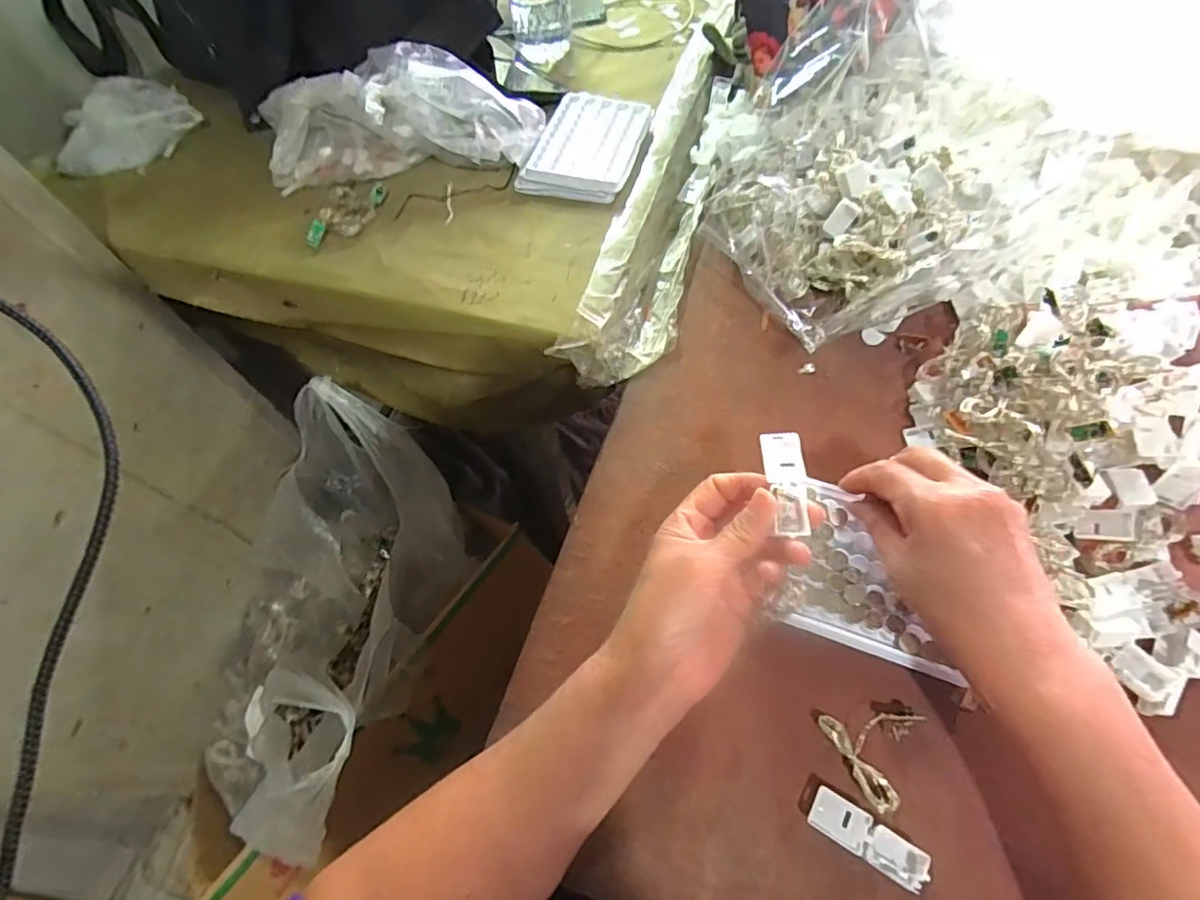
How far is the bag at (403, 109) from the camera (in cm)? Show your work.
Edge pixels: (272, 147), (543, 111)
Physical span ≈ 25.7 cm
Apparent span = sqrt((543 - 272)^2 + (147 - 111)^2) = 273 px
Focal length ≈ 560 px
Depth = focal length * physical span / apparent span = 560 * 25.7 / 273 = 52.7 cm
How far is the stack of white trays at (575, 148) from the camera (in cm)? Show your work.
Edge pixels: (603, 96), (564, 199)
Physical span ≈ 10.4 cm
Apparent span = sqrt((603 - 564)^2 + (199 - 96)^2) = 110 px
Depth = focal length * physical span / apparent span = 560 * 10.4 / 110 = 52.9 cm
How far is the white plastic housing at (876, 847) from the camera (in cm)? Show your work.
Edge pixels: (812, 801), (930, 881)
Physical span ≈ 7.1 cm
Apparent span = sqrt((930 - 812)^2 + (881 - 801)^2) = 143 px
Depth = focal length * physical span / apparent span = 560 * 7.1 / 143 = 27.8 cm
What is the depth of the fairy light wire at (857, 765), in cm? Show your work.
Edge pixels: (816, 719), (925, 719)
Physical span ≈ 5.8 cm
Apparent span = 925 - 816 = 109 px
Depth = focal length * physical span / apparent span = 560 * 5.8 / 109 = 29.8 cm
